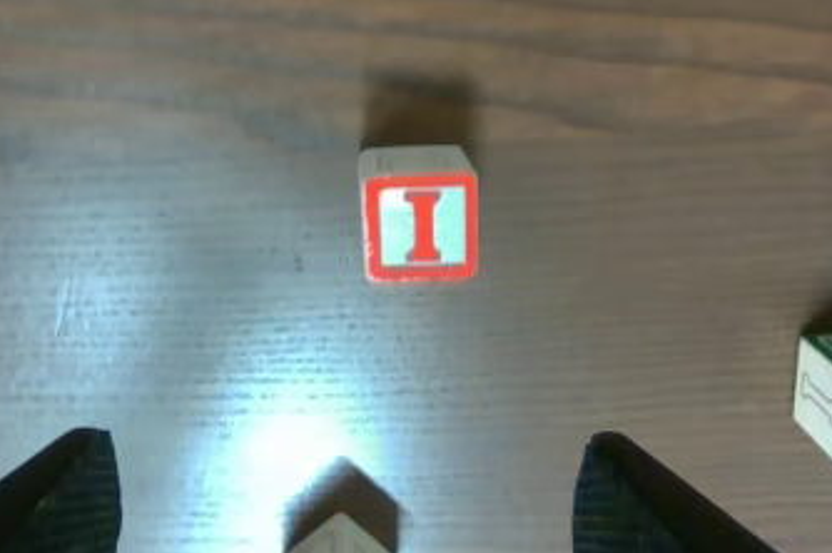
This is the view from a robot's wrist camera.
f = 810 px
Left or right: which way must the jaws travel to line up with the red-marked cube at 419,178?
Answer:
right
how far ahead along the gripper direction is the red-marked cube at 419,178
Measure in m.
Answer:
0.121 m
